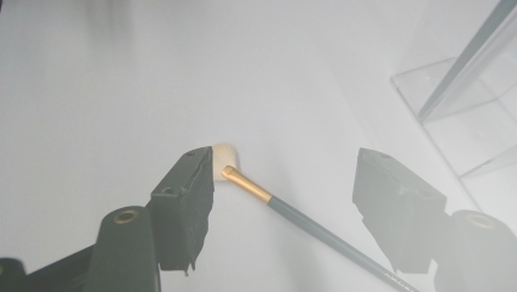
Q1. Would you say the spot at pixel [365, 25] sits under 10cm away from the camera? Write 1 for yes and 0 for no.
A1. 0

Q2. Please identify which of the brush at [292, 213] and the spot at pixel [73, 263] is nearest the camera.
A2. the spot at pixel [73, 263]

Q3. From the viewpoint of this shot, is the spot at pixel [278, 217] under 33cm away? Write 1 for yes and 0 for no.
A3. 1

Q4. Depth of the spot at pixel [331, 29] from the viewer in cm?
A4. 22cm

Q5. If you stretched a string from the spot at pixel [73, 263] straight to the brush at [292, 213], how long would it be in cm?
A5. 11cm

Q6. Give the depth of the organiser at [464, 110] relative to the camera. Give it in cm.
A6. 15cm

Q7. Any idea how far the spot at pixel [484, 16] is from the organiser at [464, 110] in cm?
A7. 5cm

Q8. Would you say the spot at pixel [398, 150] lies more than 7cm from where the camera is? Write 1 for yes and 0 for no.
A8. 1

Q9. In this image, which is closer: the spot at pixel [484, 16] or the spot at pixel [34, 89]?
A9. the spot at pixel [484, 16]

